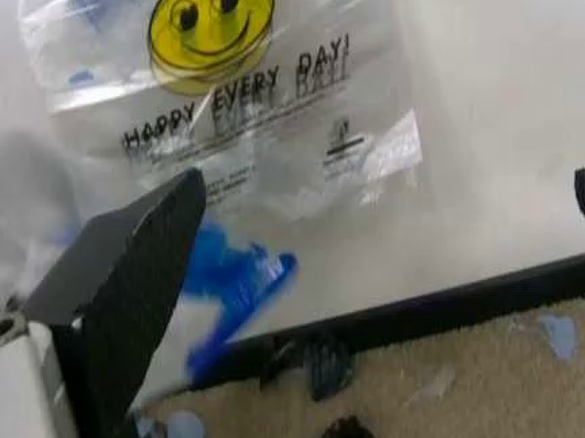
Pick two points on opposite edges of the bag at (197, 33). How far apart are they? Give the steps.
Real span ≈ 33.3 cm
Edges: (23, 33), (400, 33)
Apparent span = 400 − 23 = 377 px
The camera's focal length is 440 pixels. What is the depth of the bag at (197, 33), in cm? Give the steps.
Distance from the camera = focal length × real span / apparent span = 440 × 33.3 / 377 = 38.9 cm
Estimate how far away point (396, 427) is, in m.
0.508
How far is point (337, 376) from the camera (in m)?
0.561
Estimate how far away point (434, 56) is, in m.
0.442
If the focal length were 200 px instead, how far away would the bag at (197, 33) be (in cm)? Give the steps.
Distance from the camera = focal length × real span / apparent span = 200 × 33.3 / 377 = 17.7 cm
